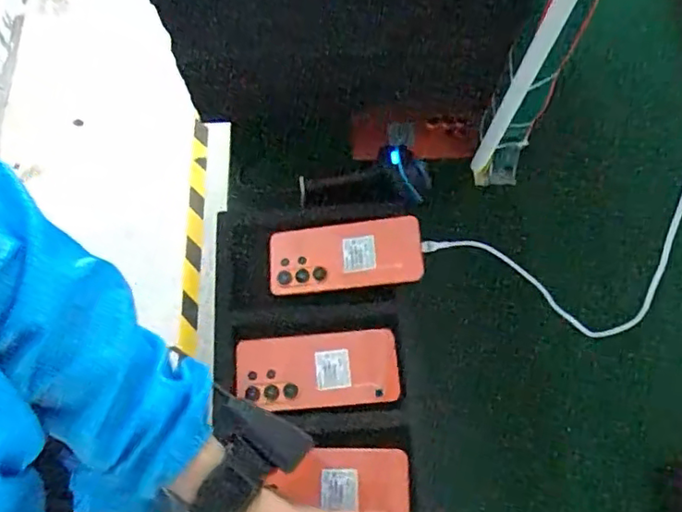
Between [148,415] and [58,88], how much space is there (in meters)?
2.028

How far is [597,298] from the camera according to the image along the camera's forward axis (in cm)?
85.5

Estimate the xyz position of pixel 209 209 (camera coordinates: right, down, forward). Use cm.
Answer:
(-37.0, -13.1, 165.9)

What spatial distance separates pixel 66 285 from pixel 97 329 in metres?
0.036

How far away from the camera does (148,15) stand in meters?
2.016

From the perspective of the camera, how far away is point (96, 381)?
38.7 centimetres

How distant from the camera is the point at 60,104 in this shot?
6.929 feet

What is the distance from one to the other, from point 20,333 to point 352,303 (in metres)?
0.373

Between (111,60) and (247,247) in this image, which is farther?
(111,60)

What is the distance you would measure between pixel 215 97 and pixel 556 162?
45.6 cm

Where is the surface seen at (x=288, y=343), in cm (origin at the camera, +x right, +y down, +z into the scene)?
(-5.8, 9.7, 65.6)

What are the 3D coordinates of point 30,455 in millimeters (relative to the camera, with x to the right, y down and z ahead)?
(-197, 127, 375)

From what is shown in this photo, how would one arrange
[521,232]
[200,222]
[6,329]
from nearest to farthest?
[6,329]
[521,232]
[200,222]

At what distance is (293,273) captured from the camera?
68.4 centimetres

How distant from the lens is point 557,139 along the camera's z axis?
2.527 feet

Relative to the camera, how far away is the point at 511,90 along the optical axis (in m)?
0.723

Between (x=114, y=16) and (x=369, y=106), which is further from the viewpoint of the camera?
(x=114, y=16)

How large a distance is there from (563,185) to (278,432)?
0.556m

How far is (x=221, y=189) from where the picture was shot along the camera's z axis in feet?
5.504

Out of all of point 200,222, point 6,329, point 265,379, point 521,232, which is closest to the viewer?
point 6,329

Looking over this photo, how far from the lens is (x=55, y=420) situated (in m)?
0.384

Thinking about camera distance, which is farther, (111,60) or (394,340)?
(111,60)

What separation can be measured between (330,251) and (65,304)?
0.346 m
